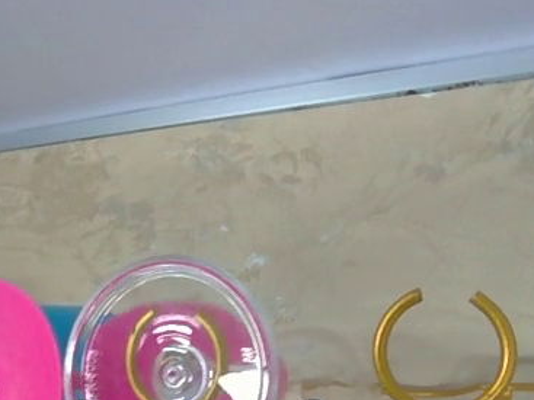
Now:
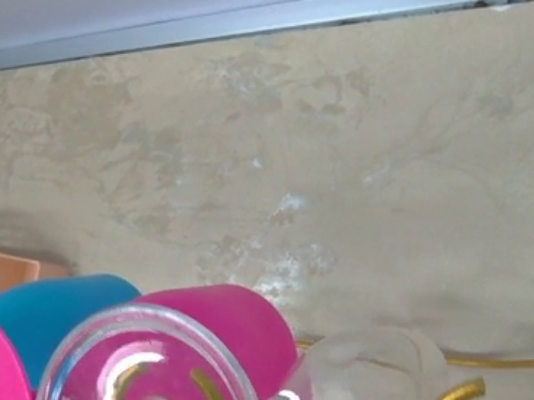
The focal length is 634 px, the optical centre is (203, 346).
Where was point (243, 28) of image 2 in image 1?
[209, 114]
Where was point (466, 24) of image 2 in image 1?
[400, 108]
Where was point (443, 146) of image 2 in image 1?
[387, 207]
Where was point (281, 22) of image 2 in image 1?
[242, 109]
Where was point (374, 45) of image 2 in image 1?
[324, 126]
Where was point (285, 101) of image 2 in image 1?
[248, 174]
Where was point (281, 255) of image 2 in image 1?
hidden
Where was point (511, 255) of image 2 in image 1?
[452, 297]
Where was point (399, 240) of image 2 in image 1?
[354, 289]
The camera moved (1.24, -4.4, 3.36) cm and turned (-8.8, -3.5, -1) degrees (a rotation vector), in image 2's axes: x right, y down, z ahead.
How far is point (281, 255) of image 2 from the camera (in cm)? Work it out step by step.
Match in image 1: hidden, so can't triangulate
Estimated depth ≈ 50.9 cm
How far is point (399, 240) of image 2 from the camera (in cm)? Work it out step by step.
Match in image 1: (354, 289)
Lens distortion: small
Without the rotation = (354, 289) rotated by (8.8, 3.5, 1) degrees = (402, 190)
Parallax in y = 190 - 240 = -50 px
Pixels from centre = 190 - 346 = -156 px
Depth = (focal length · move down - pixels from centre · move ahead) / parallax = (634 · (-4.4) - (-156) · 3.36) / (-50) = (-2789.6 - (-524.16)) / (-50) = -2265.44 / (-50) = 45.3 cm
